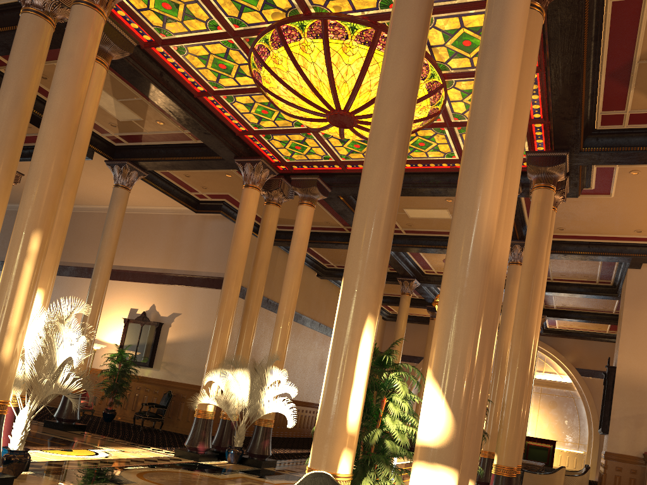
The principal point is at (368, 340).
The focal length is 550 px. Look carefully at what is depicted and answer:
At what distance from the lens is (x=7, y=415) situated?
6647mm

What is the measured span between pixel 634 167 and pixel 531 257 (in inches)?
105

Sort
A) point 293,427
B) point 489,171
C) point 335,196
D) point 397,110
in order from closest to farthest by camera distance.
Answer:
point 489,171
point 397,110
point 335,196
point 293,427

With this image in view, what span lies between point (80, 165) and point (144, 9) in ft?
7.45

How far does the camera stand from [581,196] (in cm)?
1079

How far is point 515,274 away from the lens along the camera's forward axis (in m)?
13.0

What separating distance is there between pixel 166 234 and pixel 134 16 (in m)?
9.11

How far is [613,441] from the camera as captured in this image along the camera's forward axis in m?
13.2

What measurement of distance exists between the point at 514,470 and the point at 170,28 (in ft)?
26.6

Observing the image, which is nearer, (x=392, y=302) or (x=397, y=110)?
(x=397, y=110)

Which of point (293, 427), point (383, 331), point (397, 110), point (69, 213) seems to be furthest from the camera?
point (383, 331)

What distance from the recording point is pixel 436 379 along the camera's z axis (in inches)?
156

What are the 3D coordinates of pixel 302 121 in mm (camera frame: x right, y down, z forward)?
(-1070, -3502, 8791)

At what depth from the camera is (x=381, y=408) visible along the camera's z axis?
4.89m

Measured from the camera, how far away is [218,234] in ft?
50.6

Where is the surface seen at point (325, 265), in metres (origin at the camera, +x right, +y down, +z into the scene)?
(-1.50, -2.66, 19.56)

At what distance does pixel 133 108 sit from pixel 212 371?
513 cm

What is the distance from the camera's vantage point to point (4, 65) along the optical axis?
940 centimetres

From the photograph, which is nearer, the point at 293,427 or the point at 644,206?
the point at 644,206

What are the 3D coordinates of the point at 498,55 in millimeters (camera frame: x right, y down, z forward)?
(982, -2193, 4233)

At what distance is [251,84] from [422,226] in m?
6.29

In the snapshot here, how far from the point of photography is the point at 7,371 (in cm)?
570

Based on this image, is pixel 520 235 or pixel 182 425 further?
pixel 182 425
